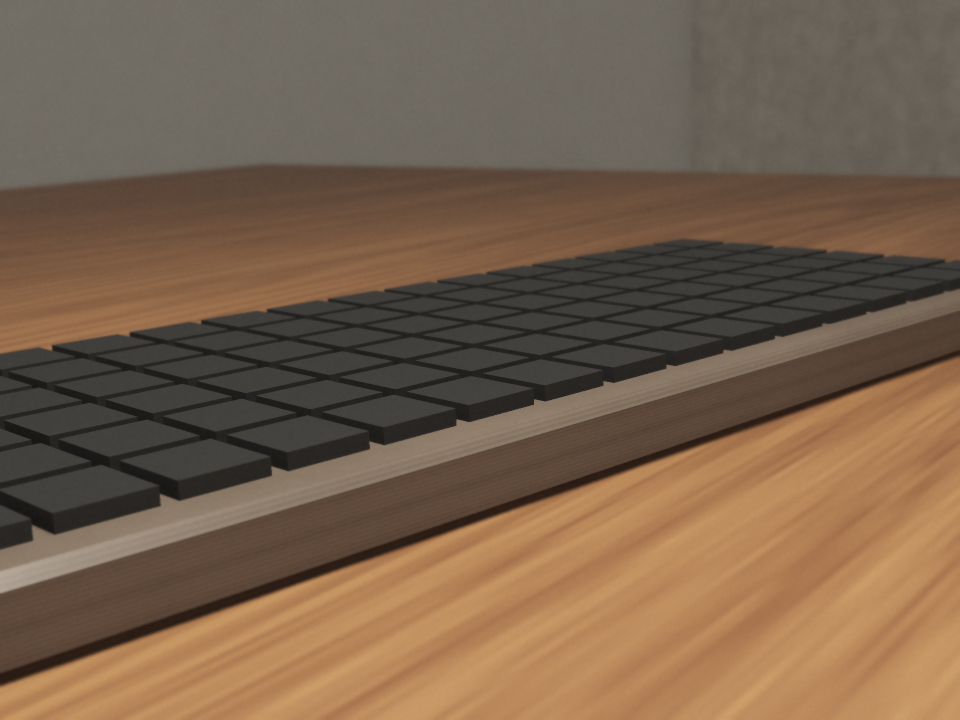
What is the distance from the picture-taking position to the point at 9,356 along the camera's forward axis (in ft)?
0.93

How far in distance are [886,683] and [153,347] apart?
17.9 centimetres

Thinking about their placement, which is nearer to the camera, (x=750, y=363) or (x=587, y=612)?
(x=587, y=612)

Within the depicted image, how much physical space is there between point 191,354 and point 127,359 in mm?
13

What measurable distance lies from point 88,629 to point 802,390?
16.5 centimetres

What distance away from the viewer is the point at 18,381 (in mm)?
259

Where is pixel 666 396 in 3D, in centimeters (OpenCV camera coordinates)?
(3.5, 0.7, 25.2)

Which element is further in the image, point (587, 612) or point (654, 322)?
point (654, 322)

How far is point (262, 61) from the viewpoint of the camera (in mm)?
3756

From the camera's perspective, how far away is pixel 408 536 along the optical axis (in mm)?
211

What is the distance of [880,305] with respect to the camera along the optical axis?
0.32 metres

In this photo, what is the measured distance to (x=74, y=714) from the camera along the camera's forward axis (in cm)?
15.8

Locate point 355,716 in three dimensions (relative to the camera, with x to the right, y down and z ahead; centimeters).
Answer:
(-1.4, 4.1, 15.5)

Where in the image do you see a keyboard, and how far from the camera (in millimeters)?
(407, 416), 223 millimeters

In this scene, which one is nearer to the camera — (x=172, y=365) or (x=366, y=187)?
(x=172, y=365)

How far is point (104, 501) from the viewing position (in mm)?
183

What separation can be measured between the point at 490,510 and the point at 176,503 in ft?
0.18

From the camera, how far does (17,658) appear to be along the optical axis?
0.17 metres
